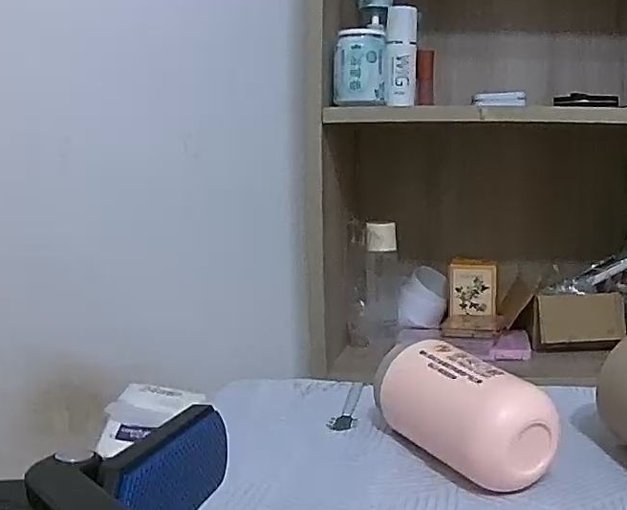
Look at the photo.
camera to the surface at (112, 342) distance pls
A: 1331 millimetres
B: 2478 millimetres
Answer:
A
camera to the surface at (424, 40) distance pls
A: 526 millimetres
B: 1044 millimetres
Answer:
B
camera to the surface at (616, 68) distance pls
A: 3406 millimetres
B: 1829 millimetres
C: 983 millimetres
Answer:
C
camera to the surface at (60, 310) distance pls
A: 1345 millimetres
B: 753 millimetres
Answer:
A
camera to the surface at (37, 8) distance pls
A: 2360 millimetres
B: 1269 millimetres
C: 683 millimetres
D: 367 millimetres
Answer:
B
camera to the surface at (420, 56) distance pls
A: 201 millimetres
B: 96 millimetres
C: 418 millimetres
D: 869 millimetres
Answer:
D
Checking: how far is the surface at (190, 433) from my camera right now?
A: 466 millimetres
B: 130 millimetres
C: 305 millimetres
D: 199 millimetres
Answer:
B
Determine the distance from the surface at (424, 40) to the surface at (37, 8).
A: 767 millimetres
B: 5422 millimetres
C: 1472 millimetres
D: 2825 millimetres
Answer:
A
